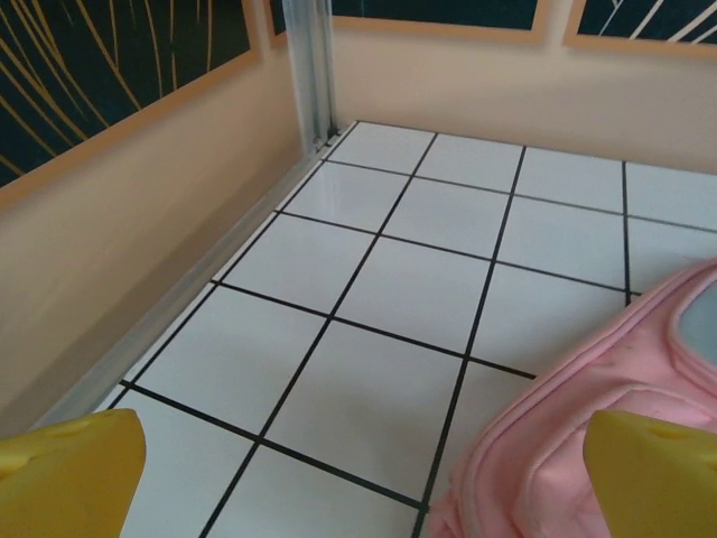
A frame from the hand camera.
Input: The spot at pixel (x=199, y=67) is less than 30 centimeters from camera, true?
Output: Nope
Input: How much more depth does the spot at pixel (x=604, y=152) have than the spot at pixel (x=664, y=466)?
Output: 39.4 centimeters
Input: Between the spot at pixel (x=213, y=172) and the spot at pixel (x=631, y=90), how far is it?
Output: 40.9 centimeters
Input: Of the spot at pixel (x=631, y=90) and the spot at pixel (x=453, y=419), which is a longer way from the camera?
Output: The spot at pixel (x=631, y=90)
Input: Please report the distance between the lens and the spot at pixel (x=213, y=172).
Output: 41.9 centimeters
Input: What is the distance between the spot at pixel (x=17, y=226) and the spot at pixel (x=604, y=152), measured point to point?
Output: 52.1 centimeters
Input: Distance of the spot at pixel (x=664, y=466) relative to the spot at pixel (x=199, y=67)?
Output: 41.6 centimeters
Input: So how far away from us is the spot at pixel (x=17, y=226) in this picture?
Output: 27.2 centimeters
